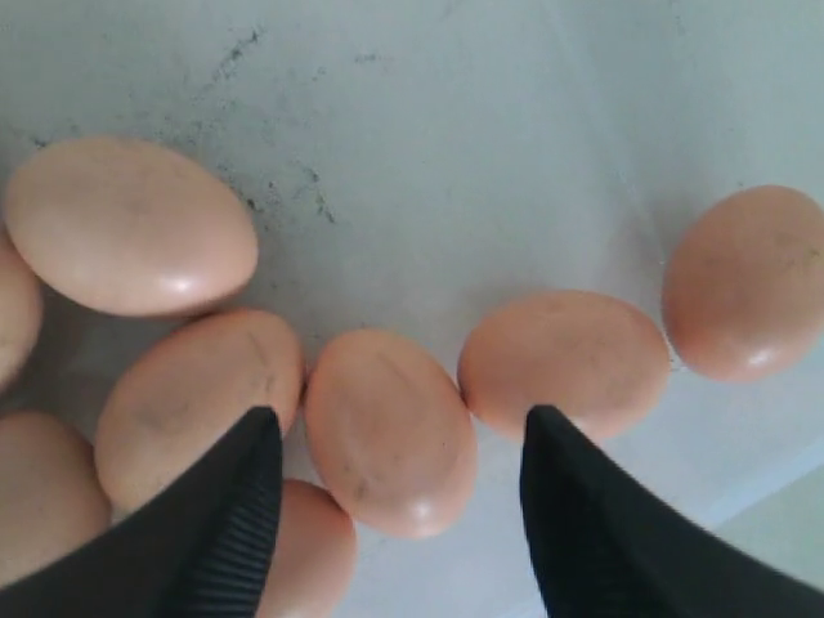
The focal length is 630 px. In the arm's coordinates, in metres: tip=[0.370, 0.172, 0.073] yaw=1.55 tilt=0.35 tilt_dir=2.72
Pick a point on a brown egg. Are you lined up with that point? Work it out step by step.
Brown egg: pixel (386, 452)
Spot straight below the gripper: (383, 405)
Offset right in the image ~ 0.001 m
Offset up in the image ~ -0.011 m
Image right, in the arm's axes = (cos(yaw), sin(yaw)) = (cos(1.55), sin(1.55)) = (0.021, 1.000)
Image up, in the arm's axes = (-sin(yaw), cos(yaw)) = (-1.000, 0.021)
Move = offset right * image right + offset up * image up = 0.001 * (0.021, 1.000) + (-0.011) * (-1.000, 0.021) = (0.011, 0.001) m
Target = tip + move = (0.370, 0.172) + (0.011, 0.001) = (0.381, 0.173) m
Length of the move = sqrt(0.011**2 + 0.001**2) = 0.011 m
Lined up (within 0.02 m)? 0.011 < 0.02, so yes
